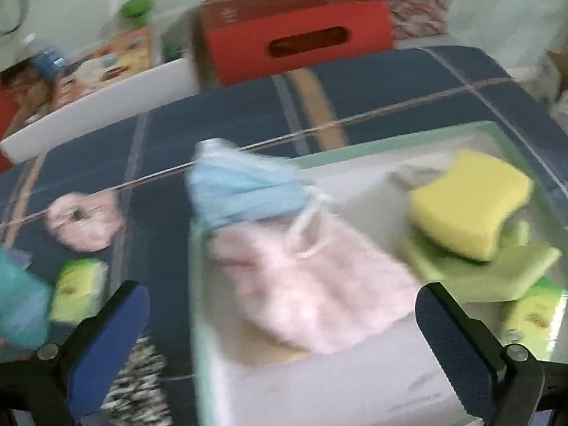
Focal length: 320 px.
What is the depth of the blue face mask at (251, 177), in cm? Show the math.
True size ≈ 8.9 cm
Edges: (187, 190), (297, 168)
Size in the image = √((297 - 187)² + (190 - 168)²) = 112 px
Depth = focal length × true size / size in the image = 320 × 8.9 / 112 = 25.4 cm
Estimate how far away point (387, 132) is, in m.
0.323
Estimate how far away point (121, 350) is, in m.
0.081
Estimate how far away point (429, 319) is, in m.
0.093
